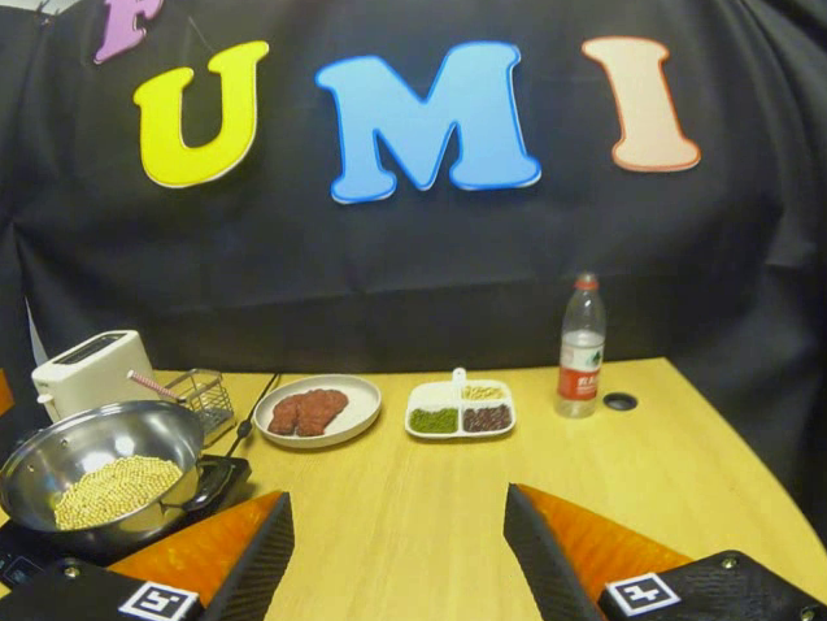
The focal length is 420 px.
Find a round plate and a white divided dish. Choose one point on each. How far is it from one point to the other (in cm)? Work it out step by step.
Round plate: pixel (355, 428), depth ≈ 56.2 cm
White divided dish: pixel (435, 395), depth ≈ 65.5 cm
Difference in the image plane ≈ 12.5 cm
Depth difference = 65.5 - 56.2 = 9.3 cm
Straight-line distance = √(difference in the image plane² + depth difference²) = √(12.5² + 9.3²) = 15.6 cm
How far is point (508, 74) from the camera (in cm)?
56.0
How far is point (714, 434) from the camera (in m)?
0.439
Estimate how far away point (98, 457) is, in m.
0.400
